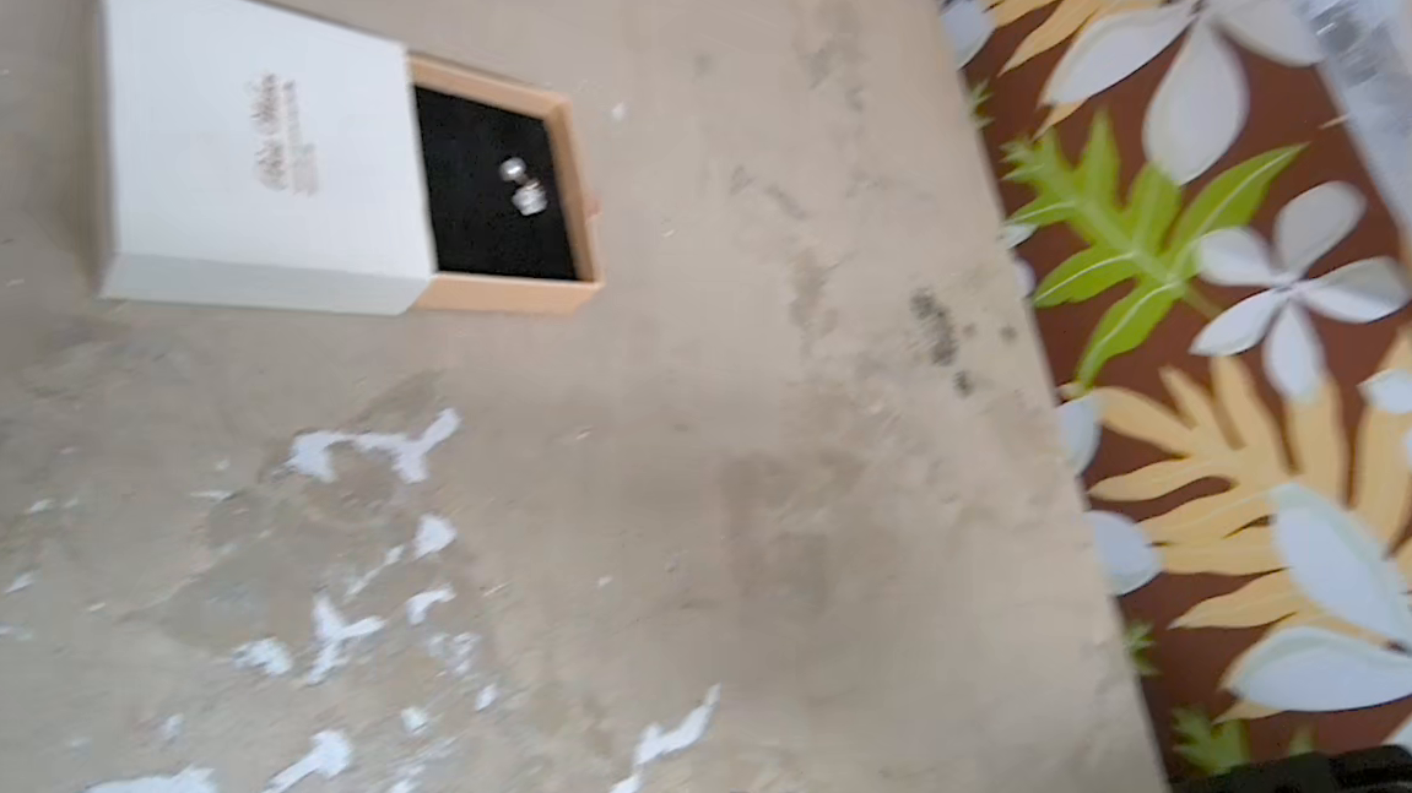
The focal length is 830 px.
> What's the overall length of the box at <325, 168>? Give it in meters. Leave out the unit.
0.171
